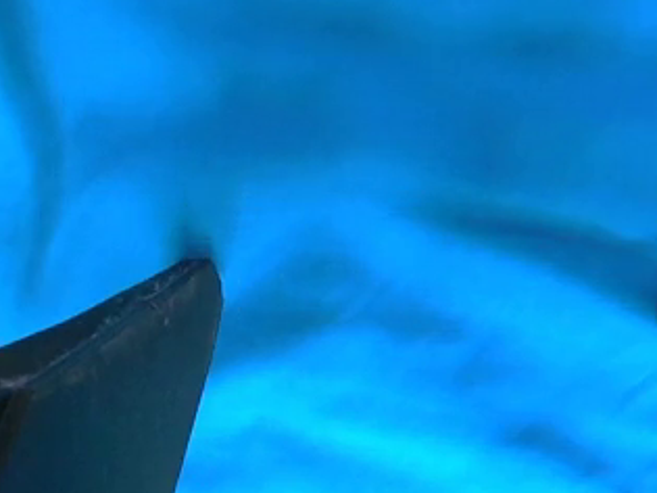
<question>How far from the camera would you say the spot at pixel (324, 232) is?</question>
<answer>Maybe 6.3 inches.</answer>
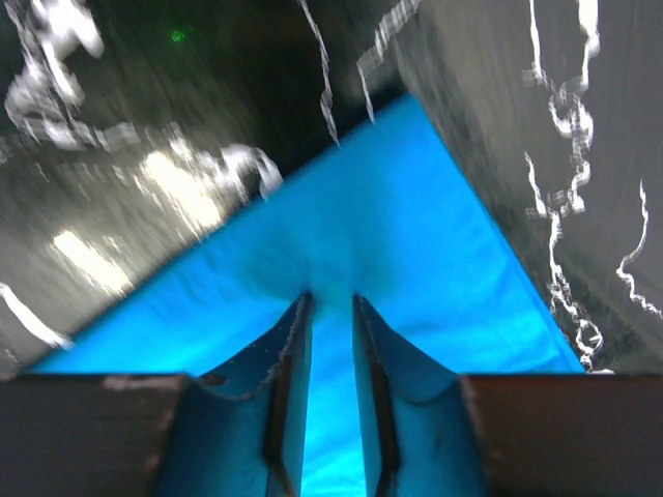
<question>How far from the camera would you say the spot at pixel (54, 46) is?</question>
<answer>Maybe 3.8 inches.</answer>
